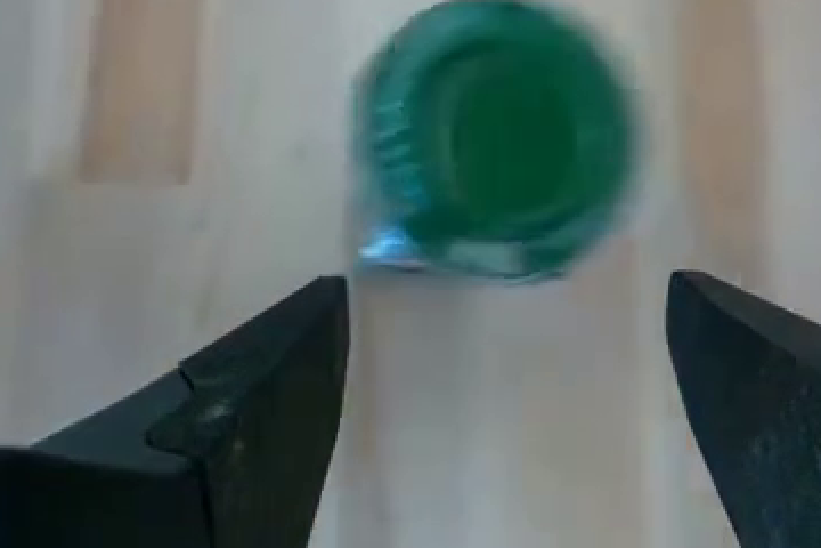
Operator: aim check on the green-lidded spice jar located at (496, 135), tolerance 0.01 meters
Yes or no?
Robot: No.
